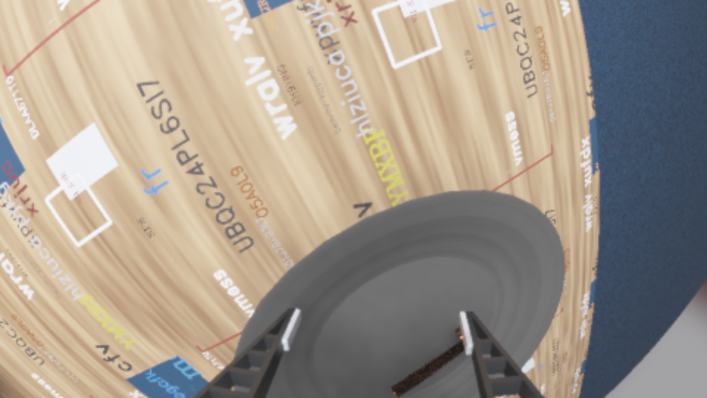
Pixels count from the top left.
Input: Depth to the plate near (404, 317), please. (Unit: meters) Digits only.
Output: 0.203
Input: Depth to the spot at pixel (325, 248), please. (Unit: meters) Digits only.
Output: 0.144
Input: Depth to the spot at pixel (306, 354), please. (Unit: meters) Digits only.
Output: 0.189
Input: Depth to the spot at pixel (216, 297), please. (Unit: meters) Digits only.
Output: 0.165
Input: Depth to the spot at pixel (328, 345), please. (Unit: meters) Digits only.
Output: 0.194
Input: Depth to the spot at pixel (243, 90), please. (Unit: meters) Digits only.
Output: 0.133
